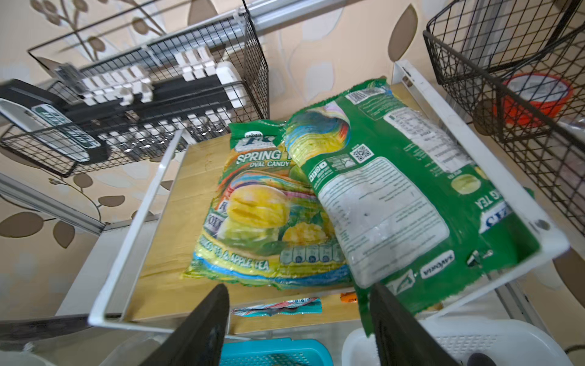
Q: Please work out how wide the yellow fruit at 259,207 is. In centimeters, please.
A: 3.1 centimeters.
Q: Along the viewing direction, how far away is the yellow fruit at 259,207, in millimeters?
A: 153 millimeters.
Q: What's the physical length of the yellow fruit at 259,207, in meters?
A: 0.048 meters.
